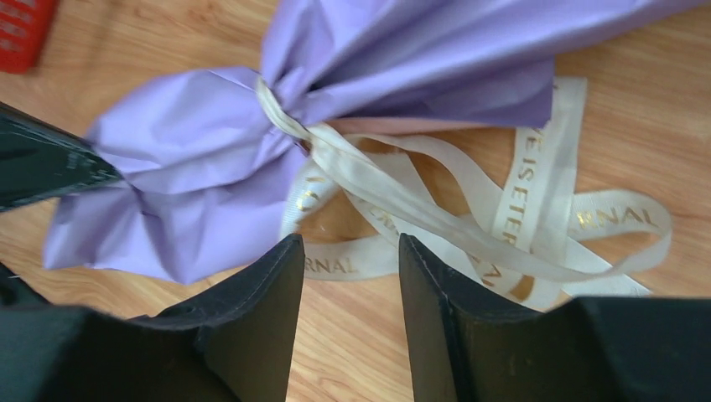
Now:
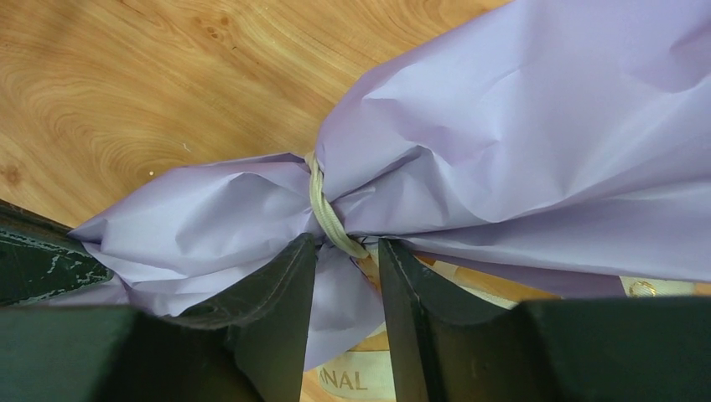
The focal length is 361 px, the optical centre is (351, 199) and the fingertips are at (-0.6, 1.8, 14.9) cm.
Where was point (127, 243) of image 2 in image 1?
[119, 139]
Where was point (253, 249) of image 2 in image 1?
[215, 138]
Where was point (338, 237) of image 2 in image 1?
[280, 119]
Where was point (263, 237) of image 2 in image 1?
[222, 127]
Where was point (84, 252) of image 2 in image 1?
[92, 152]
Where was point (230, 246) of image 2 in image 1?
[196, 137]
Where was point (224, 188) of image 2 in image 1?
[184, 85]
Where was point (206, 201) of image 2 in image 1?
[172, 97]
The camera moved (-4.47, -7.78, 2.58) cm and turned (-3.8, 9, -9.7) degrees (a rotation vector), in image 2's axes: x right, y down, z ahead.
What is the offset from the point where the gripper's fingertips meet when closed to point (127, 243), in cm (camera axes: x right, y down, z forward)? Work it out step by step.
In image 1: (119, 139)
Lens distortion: small
Corrected for the turn = (119, 139) rotated by (3.8, -9, 9.7) degrees = (42, 56)
Parallax in y = 56 - 243 = -187 px
Pixels from centre = 56 - 199 = -143 px
Depth = (focal length * move down - pixels from centre * move ahead) / parallax = (361 * (-7.78) - (-143) * 2.58) / (-187) = (-2808.58 - (-368.94)) / (-187) = -2439.64 / (-187) = 13.0 cm
Right of the camera = (x - centre x) * depth / focal length = (127 - 351) * 13.0 / 361 = -8.1 cm
Down from the camera = (y - centre y) * depth / focal length = (243 - 199) * 13.0 / 361 = 1.6 cm
From the fingertips = (right, down, depth) - fingertips = (-8.1, 1.6, 13.0) - (-0.6, 1.8, 14.9) = (-7.5, -0.2, -1.9) cm
Between the fingers? no
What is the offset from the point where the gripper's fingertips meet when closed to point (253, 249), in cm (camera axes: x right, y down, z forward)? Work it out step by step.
In image 1: (215, 138)
Lens distortion: small
Corrected for the turn = (215, 138) rotated by (3.8, -9, 9.7) degrees = (159, 78)
Parallax in y = 78 - 249 = -171 px
Pixels from centre = 78 - 199 = -121 px
Depth = (focal length * move down - pixels from centre * move ahead) / parallax = (361 * (-7.78) - (-121) * 2.58) / (-171) = (-2808.58 - (-312.18)) / (-171) = -2496.4 / (-171) = 14.6 cm
Right of the camera = (x - centre x) * depth / focal length = (253 - 351) * 14.6 / 361 = -4.0 cm
Down from the camera = (y - centre y) * depth / focal length = (249 - 199) * 14.6 / 361 = 2.0 cm
From the fingertips = (right, down, depth) - fingertips = (-4.0, 2.0, 14.6) - (-0.6, 1.8, 14.9) = (-3.4, 0.2, -0.3) cm
Between the fingers? maybe
